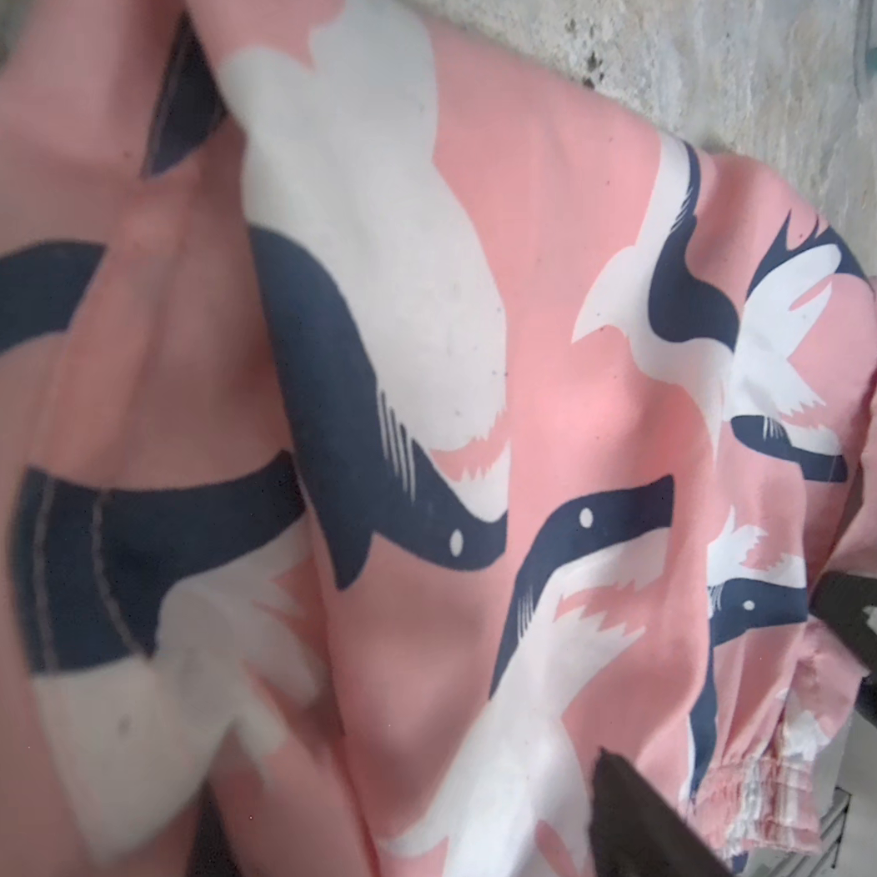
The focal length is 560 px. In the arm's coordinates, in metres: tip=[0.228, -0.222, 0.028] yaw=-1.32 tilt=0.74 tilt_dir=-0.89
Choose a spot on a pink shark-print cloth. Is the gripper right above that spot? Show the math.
Pink shark-print cloth: pixel (418, 379)
Where the gripper would land: (317, 715)
Error right in the image ≈ 0.004 m
Error up in the image ≈ 0.062 m
Image right, in the arm's axes = (cos(yaw), sin(yaw)) = (cos(-1.32), sin(-1.32)) = (0.248, -0.969)
Image up, in the arm's axes = (-sin(yaw), cos(yaw)) = (0.969, 0.248)
Move = error right * image right + error up * image up = 0.004 * (0.248, -0.969) + 0.062 * (0.969, 0.248) = (0.061, 0.011) m
New position = tip + move = (0.228, -0.222) + (0.061, 0.011) = (0.289, -0.211) m
Distance to move = sqrt(0.061^2 + 0.011^2) = 0.062 m
Lined up (within 0.02 m)? 0.062 >= 0.02, so no
